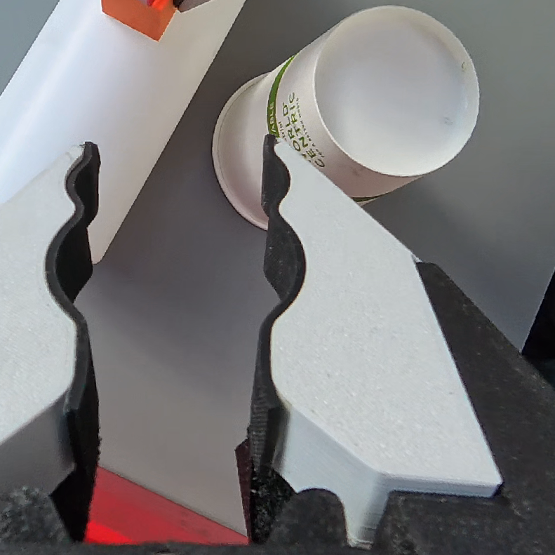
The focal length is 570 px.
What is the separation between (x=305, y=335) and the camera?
0.275 feet

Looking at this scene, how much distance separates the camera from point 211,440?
11.54 inches

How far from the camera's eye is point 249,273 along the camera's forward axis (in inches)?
11.70

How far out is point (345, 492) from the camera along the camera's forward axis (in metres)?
0.072

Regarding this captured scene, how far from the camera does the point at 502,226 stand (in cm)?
34.0

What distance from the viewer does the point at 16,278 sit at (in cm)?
8.5
